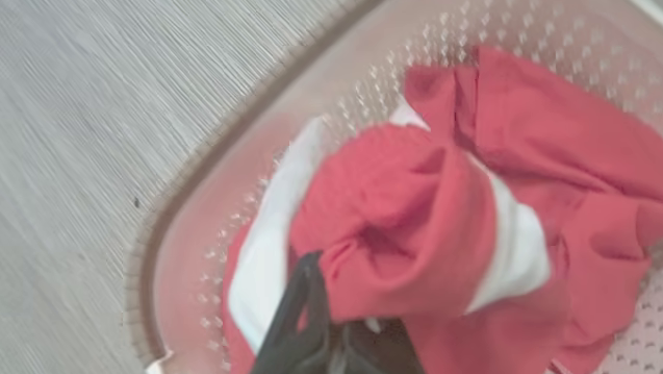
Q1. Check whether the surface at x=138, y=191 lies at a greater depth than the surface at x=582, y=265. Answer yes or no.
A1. Yes

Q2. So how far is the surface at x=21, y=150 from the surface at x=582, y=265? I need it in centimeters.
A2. 47.1cm

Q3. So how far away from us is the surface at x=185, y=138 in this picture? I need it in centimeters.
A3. 44.3cm

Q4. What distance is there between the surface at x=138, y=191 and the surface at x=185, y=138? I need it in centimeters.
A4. 6.0cm

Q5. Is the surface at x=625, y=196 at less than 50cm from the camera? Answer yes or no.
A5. Yes

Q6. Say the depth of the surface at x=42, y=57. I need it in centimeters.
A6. 48.9cm

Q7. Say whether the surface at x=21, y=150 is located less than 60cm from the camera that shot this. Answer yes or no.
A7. Yes

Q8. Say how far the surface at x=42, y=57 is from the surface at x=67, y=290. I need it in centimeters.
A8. 22.3cm

